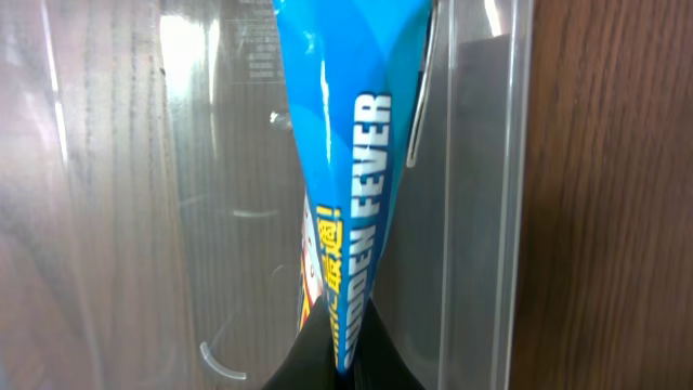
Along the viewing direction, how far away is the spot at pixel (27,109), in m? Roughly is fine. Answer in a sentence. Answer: The camera is separated from the spot at pixel (27,109) by 0.17 m.
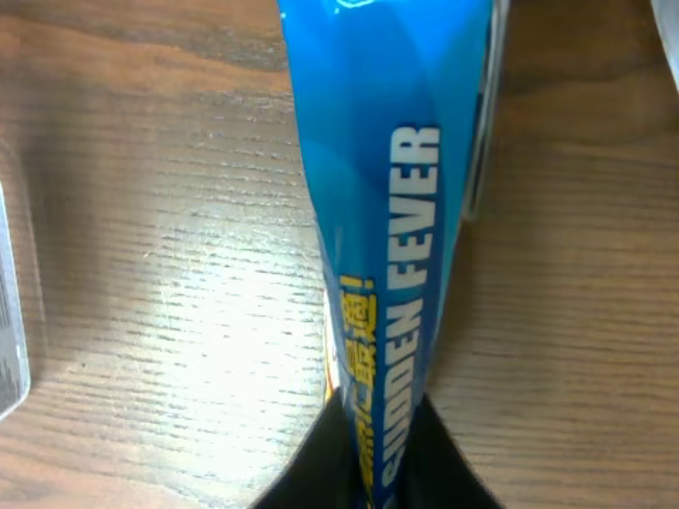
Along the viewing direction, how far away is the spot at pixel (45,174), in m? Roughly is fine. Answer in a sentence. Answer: The camera is separated from the spot at pixel (45,174) by 0.18 m.
